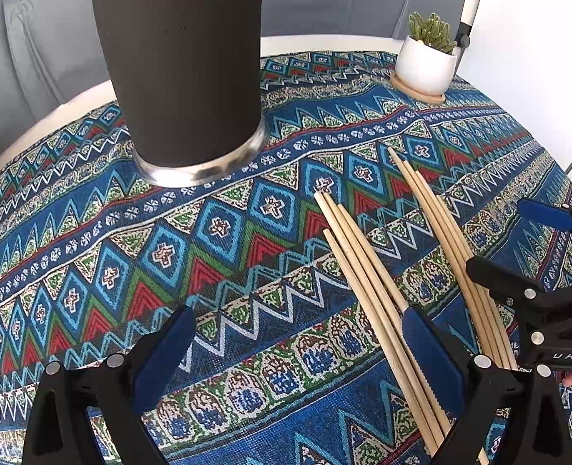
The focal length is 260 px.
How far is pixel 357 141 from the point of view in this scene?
0.201m

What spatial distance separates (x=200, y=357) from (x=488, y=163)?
12.07 inches

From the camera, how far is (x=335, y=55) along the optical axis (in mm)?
304

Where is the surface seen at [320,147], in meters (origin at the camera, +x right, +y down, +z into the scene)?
(0.026, -0.065, 0.189)

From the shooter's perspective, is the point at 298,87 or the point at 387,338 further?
the point at 298,87

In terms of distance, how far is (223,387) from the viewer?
100mm

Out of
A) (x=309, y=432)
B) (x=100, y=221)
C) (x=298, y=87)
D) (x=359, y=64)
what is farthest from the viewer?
(x=359, y=64)

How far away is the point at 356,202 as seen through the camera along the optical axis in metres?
0.161

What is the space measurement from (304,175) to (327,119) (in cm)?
8.1

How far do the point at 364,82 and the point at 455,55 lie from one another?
143 millimetres

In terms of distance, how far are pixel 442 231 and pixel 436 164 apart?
75 millimetres

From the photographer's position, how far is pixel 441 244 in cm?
14.7

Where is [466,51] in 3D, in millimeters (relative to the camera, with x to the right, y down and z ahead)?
(540, -558, 488)

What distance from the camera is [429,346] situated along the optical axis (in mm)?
78

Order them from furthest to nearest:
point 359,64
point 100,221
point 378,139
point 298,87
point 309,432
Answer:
point 359,64, point 298,87, point 378,139, point 100,221, point 309,432

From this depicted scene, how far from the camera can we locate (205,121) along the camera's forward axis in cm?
14.2

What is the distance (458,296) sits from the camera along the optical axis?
0.419ft

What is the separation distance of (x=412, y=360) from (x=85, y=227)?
224 millimetres

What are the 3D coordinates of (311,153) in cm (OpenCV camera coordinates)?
(1.9, -5.9, 18.5)

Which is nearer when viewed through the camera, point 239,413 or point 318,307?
point 239,413

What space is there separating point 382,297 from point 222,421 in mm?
102

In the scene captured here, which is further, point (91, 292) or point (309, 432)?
point (91, 292)

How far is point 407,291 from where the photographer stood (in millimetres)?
129
